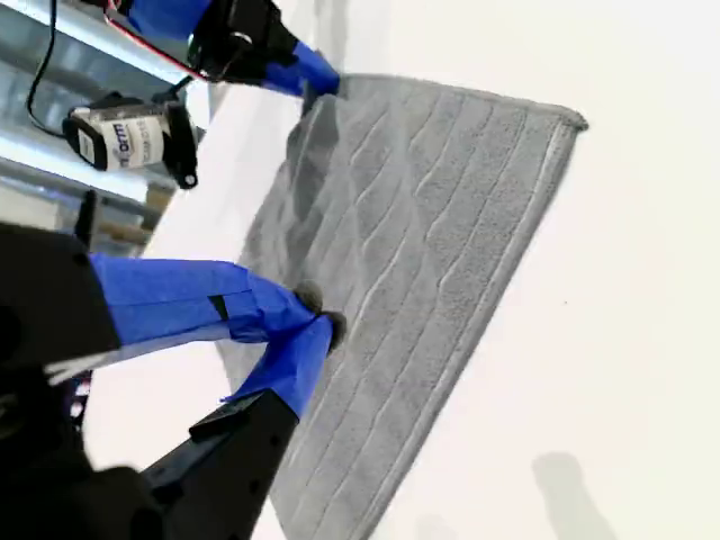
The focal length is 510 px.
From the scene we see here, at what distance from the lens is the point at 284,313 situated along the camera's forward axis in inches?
4.55

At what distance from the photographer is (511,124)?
9.62 inches

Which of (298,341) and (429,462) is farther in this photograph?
(429,462)

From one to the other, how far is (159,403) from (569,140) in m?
0.459

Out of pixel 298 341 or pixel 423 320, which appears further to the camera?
pixel 423 320

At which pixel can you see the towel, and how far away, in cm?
[438, 246], 25.9 cm

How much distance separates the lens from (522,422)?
0.207 meters

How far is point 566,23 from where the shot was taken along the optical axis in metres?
0.235

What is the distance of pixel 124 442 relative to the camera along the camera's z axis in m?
0.569

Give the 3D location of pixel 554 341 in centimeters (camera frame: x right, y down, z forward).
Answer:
(7.6, 2.9, 20.3)

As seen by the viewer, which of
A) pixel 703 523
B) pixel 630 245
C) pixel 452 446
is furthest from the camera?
pixel 452 446

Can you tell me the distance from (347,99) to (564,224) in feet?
0.699

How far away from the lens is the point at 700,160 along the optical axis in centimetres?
17.7

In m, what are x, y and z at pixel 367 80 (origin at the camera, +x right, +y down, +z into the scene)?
(0.002, -0.132, 0.357)

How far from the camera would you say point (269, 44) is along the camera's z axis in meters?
0.353

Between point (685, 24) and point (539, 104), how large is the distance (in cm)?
6.2

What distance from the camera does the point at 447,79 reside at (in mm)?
293

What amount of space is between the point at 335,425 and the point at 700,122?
0.221 metres
